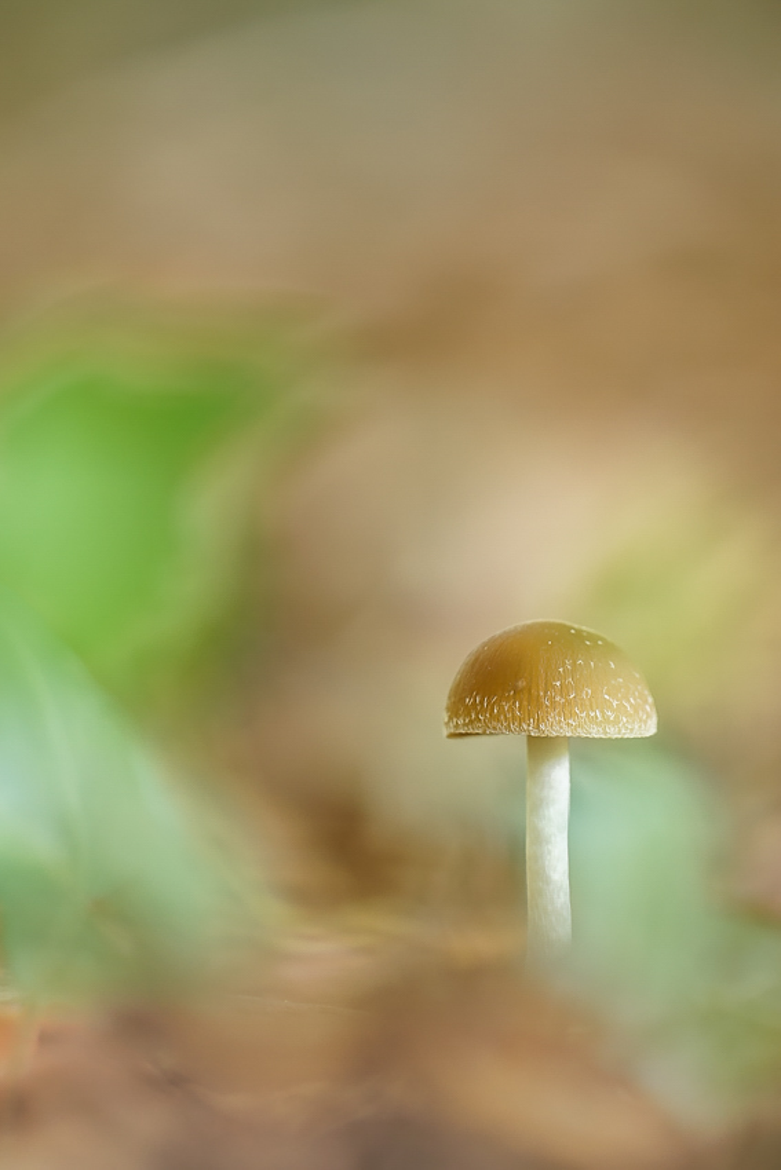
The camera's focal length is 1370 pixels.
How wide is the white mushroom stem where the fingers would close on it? 0.5 cm, roughly.
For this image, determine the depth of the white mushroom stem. Approximately 16.3 cm.
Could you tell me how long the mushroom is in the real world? Roughly 3.9 cm.
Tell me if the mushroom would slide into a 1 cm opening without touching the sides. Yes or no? No.
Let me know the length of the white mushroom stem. Roughly 2.7 cm.
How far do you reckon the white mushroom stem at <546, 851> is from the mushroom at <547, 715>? Approximately 2.0 cm.
